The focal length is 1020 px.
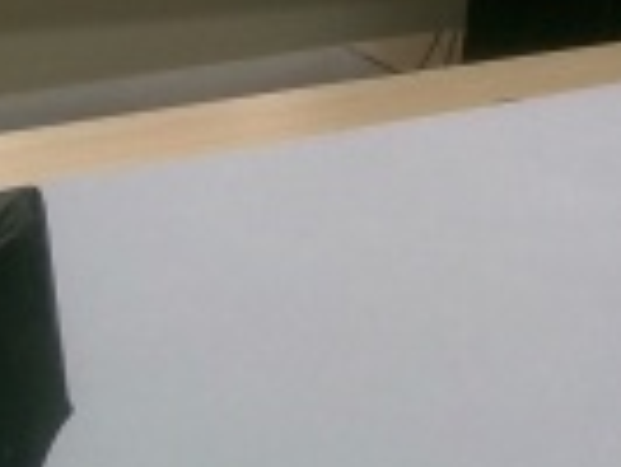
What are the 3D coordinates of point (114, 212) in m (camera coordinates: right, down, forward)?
(-0.078, -0.009, 0.418)

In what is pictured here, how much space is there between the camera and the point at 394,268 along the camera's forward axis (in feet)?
1.293

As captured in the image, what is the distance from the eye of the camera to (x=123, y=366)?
332mm

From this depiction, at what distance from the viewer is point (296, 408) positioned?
1.043 ft

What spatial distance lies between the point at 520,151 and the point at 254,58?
53.07 inches

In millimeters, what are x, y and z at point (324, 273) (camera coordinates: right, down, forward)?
(6, 15, 388)

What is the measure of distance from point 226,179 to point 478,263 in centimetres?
12.0

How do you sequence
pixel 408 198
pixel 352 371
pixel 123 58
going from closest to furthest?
1. pixel 352 371
2. pixel 408 198
3. pixel 123 58

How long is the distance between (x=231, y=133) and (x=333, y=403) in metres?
0.258

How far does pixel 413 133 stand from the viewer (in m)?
0.513

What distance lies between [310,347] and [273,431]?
0.147ft

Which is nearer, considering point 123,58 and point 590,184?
point 590,184

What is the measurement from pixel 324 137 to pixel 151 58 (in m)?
1.256

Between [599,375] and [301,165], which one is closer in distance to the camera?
[599,375]

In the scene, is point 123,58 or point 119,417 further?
point 123,58

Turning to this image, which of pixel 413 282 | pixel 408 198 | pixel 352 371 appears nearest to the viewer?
pixel 352 371

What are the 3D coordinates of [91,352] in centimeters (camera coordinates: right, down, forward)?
(-6.9, 3.8, 33.7)

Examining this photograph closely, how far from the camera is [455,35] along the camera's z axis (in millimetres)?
2031

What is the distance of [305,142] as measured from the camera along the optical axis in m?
0.494

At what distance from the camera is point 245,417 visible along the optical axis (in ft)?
1.025

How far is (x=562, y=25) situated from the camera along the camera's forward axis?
156.9 cm

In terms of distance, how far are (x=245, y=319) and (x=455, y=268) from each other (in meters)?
0.090

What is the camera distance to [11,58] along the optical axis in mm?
1577
